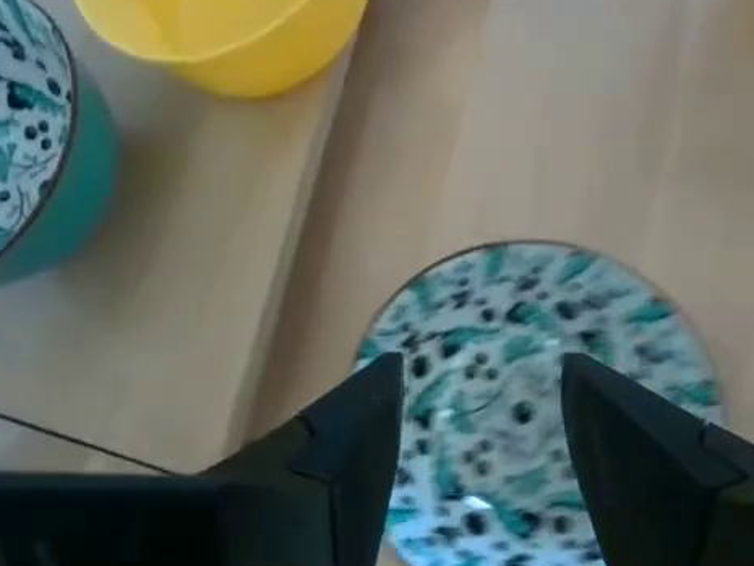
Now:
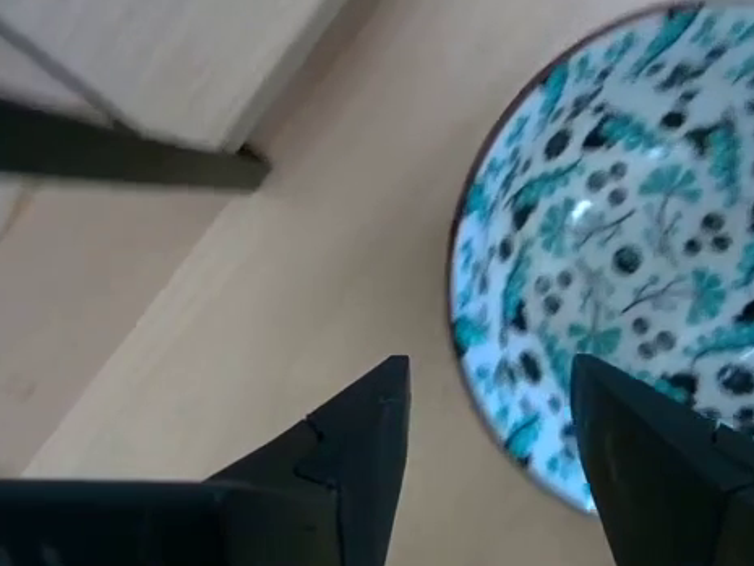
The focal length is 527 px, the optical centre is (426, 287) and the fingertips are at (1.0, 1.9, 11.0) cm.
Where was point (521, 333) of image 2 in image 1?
[461, 499]
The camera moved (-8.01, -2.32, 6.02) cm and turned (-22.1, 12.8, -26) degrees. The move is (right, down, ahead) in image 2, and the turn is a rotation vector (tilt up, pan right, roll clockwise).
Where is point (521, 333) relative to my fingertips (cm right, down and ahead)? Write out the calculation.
In image 1: (461, 499)
Lens distortion: small
Without the rotation = (461, 499) rotated by (22.1, -12.8, 26) degrees = (299, 262)
Disparity in x = 299 − 521 = -222 px
Pixels from centre = 299 − 426 = -127 px
Depth = (focal length × move right − pixels from centre × move ahead) ÷ disparity = (527 × (-8.01) − (-127) × 6.02) ÷ (-222) = (-4221.27 − (-764.54)) ÷ (-222) = -3456.73 ÷ (-222) = 15.6 cm
Right of the camera = (x − centre x) × depth ÷ focal length = (521 − 426) × 15.6 ÷ 527 = 2.8 cm
Down from the camera = (y − centre y) × depth ÷ focal length = (333 − 287) × 15.6 ÷ 527 = 1.4 cm
Offset = (right, down, depth) − fingertips = (2.8, 1.4, 15.6) − (1.0, 1.9, 11.0) = (1.8, -0.5, 4.6) cm
Between the fingers? no
